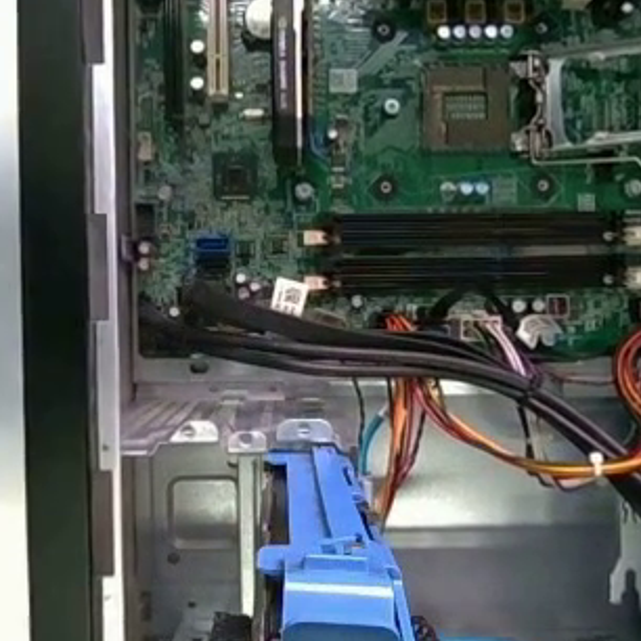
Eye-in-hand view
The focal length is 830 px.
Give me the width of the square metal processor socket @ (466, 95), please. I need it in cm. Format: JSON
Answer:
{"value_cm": 3.9}
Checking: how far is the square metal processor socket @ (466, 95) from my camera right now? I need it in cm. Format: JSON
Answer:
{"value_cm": 39.1}
